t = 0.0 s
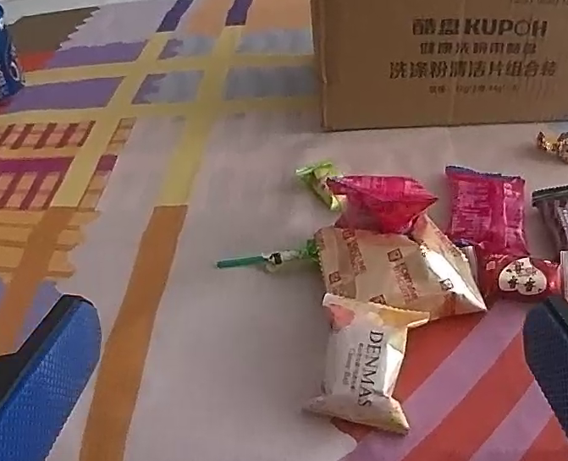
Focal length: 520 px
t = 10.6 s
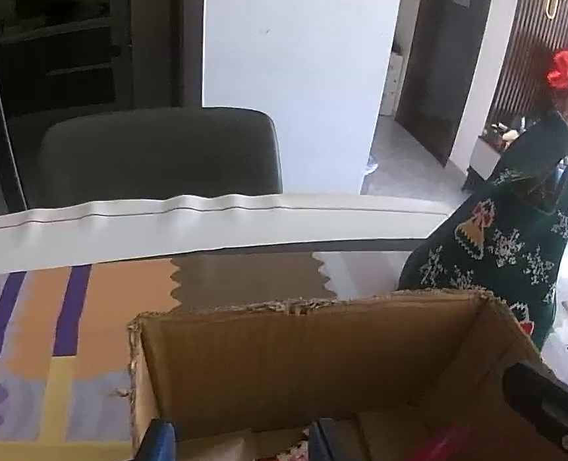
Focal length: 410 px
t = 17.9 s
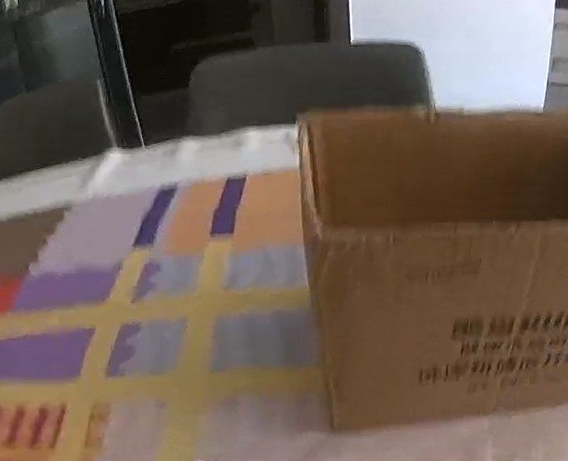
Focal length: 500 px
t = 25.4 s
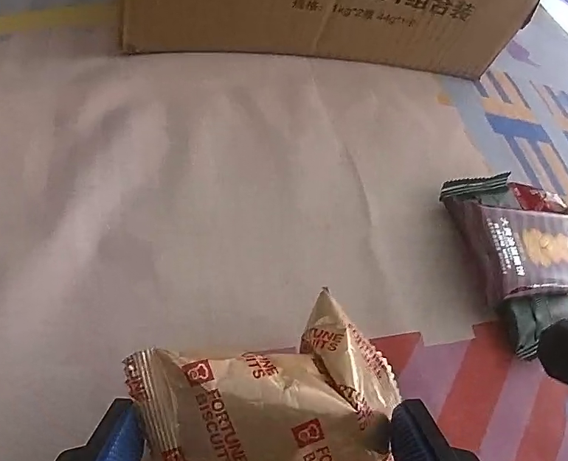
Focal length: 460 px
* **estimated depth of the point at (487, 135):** 25 centimetres.
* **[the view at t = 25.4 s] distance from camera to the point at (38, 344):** 13 centimetres.
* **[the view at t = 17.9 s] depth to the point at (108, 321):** 41 centimetres.
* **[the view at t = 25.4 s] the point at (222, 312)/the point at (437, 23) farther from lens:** The point at (437, 23).
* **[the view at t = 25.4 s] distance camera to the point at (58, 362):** 13 centimetres.
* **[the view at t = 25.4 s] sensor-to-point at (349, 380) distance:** 11 centimetres.
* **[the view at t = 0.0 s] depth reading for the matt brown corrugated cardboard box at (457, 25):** 32 centimetres.
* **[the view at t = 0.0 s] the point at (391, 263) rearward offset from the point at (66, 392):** 16 centimetres.
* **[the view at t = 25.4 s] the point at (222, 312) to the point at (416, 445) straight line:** 8 centimetres.
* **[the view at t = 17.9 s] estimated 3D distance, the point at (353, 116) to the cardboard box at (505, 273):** 16 centimetres.
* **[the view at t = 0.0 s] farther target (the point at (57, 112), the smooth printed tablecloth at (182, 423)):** The point at (57, 112).
